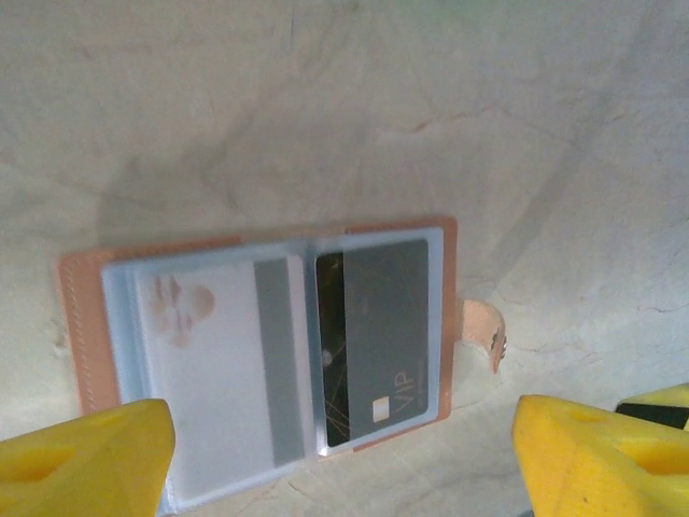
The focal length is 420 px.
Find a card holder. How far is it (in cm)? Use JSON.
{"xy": [293, 347], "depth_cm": 16.4}
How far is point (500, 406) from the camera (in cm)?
24.2
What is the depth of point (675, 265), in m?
0.299
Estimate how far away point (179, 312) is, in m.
0.142
